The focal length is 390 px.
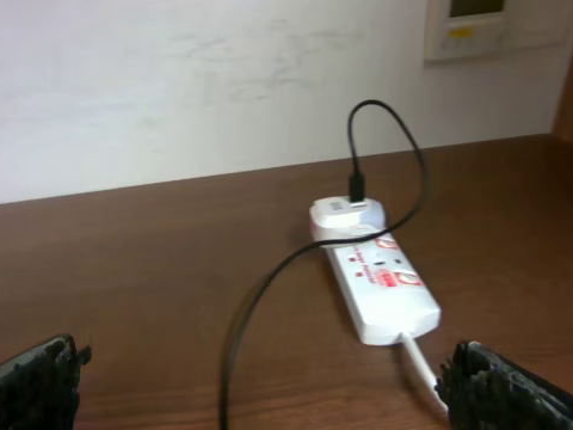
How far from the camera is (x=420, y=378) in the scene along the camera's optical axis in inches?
11.23

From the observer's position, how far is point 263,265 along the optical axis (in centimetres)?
41.3

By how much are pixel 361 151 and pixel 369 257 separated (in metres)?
0.315

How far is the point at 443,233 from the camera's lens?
446 millimetres

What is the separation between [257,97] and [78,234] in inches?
12.40

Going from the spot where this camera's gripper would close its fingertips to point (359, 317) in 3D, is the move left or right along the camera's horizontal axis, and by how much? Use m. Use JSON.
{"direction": "right", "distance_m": 0.063}

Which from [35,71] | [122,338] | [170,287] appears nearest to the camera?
[122,338]

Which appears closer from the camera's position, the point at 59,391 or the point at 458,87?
the point at 59,391

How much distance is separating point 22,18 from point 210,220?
356 mm

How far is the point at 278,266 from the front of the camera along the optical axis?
40.8cm

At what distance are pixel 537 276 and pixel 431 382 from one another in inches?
7.30

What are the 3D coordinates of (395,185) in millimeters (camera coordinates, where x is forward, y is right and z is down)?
(554, 153, -41)

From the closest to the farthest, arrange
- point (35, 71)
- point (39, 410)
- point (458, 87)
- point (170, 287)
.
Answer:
point (39, 410) → point (170, 287) → point (35, 71) → point (458, 87)

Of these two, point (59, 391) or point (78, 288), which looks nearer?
point (59, 391)

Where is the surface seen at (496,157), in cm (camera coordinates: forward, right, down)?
(61.9, 32.6, -9.0)

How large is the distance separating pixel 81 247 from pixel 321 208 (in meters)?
0.300

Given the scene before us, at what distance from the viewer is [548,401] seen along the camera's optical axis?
0.217 feet

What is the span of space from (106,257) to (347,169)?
369mm

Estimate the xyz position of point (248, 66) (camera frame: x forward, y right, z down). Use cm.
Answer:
(55.1, -5.4, -21.3)

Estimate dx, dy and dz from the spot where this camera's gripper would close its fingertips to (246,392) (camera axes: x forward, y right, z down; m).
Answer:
(0.187, -0.024, 0.095)

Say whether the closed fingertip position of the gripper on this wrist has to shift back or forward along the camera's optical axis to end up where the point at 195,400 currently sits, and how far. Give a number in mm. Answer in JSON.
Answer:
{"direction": "forward", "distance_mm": 183}

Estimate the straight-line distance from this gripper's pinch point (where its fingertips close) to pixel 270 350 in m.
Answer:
0.231

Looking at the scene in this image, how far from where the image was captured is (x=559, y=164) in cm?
58.3

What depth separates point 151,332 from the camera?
0.337 metres

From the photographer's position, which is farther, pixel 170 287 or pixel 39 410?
pixel 170 287

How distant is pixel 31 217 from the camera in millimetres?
546

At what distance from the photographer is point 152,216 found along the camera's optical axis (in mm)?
523
